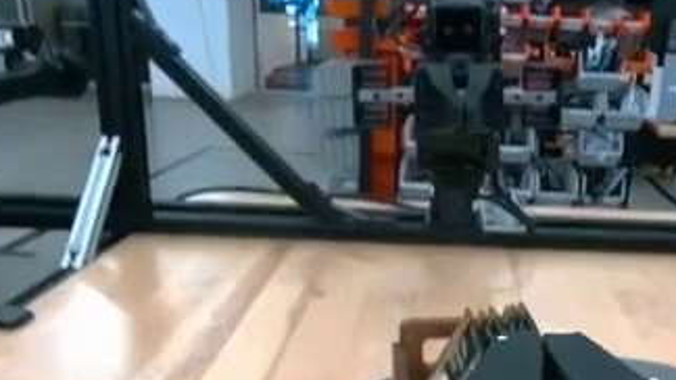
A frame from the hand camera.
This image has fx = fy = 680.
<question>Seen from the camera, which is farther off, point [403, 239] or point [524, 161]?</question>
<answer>Point [524, 161].</answer>
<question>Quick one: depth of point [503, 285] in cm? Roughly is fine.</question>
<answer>63 centimetres.</answer>
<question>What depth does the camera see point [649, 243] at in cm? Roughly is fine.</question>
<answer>71 centimetres.</answer>
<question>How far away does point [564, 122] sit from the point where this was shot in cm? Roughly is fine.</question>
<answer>195 centimetres.</answer>
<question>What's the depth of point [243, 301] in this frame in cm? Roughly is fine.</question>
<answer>61 centimetres.</answer>
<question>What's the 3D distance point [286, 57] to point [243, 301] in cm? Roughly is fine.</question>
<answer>432 centimetres.</answer>
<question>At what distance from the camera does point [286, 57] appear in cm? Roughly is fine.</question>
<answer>481 centimetres.</answer>
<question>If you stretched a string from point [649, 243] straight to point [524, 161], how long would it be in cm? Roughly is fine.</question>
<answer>136 centimetres.</answer>
